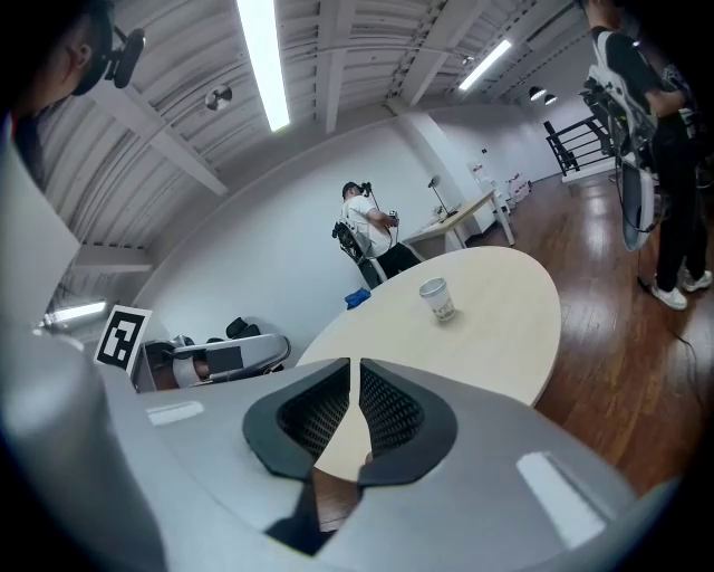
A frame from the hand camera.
Not the pixel distance, the real one: how far is the point at column 401, row 127 from the point at column 424, row 153 (meters)? Reply in plain English. Answer: Approximately 0.60m.
Which of the two, the point at column 401, row 127 or the point at column 456, row 373, is further from the camera? Reply in plain English. Answer: It would be the point at column 401, row 127.
What's the camera's distance to the point at column 424, row 153 (meters)? Reply in plain English. Answer: About 2.16m.
is the point at column 354, row 264 more distant from the lens than the point at column 374, row 346 Answer: Yes.
What's the as-the-crow-flies distance from the point at column 213, row 181 to the point at column 354, row 264 (meters)? Reply in plain English. Answer: They're about 1.96m apart.
What's the distance between the point at column 374, row 346 and the point at column 250, row 289 (meters)? Reply in plain English. Answer: Just about 2.00m.
The point at column 213, row 181 is how far from the camera (meters)? Reply in plain English. Answer: Estimated at 1.37m.
